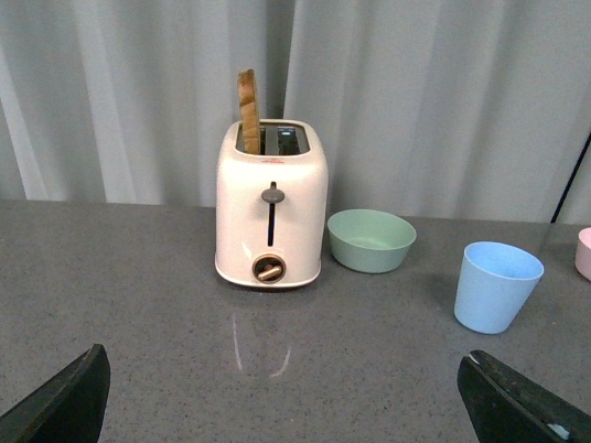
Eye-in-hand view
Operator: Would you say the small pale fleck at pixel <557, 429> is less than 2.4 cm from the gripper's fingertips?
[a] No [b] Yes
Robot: a
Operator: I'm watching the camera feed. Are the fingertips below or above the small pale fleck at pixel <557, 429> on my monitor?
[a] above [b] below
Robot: a
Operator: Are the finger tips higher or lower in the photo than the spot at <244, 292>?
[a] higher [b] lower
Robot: b
